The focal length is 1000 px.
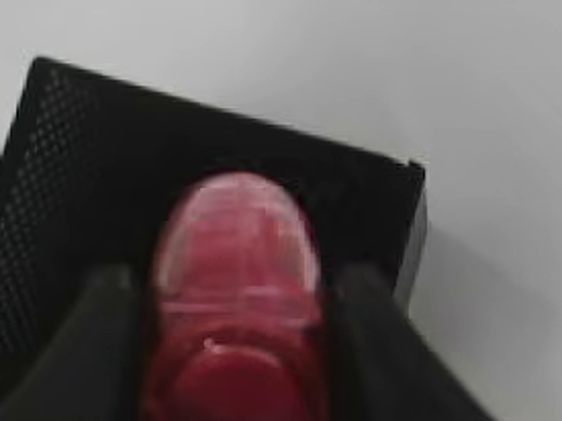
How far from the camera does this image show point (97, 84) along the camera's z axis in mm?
173

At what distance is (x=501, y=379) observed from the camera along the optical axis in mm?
264

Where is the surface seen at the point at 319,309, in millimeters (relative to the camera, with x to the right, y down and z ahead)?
(4, 10, 107)

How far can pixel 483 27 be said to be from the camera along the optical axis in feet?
0.885

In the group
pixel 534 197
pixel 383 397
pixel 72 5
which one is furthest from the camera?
pixel 72 5

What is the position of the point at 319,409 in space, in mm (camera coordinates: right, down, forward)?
(4, 19, 102)

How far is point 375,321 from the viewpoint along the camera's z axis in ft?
0.340

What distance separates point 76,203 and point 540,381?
0.457 feet

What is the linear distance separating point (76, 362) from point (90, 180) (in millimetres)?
85

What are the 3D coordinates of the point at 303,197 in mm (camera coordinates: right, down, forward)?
(4, -2, 164)

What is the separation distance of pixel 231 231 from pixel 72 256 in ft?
0.242

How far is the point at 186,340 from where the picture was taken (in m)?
0.097

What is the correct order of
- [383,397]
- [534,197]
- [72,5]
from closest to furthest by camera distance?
[383,397], [534,197], [72,5]

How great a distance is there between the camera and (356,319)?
0.339 ft

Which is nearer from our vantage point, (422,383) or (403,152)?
(422,383)

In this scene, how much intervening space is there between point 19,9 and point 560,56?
0.155 m

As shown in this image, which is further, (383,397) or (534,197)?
(534,197)

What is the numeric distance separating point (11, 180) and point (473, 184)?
0.443 ft

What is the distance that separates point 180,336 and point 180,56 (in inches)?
7.65

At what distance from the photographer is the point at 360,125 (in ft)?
0.897

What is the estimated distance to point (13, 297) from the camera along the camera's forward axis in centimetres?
18.0

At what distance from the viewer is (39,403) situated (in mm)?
88
